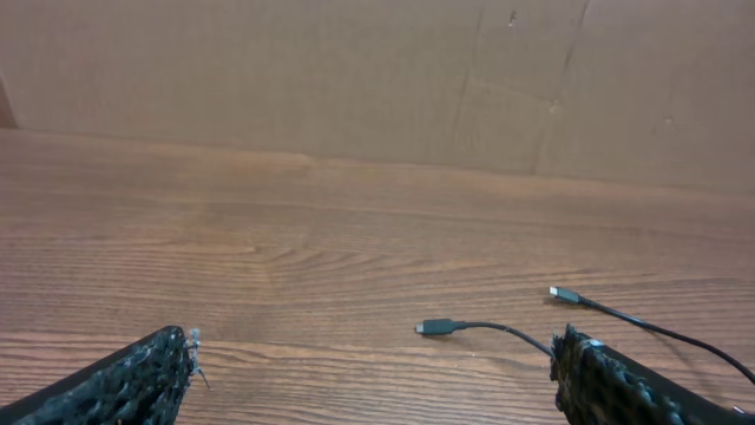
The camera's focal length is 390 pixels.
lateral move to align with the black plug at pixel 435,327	0.047 m right
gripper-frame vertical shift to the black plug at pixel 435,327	0.152 m down
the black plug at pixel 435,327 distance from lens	0.316 m
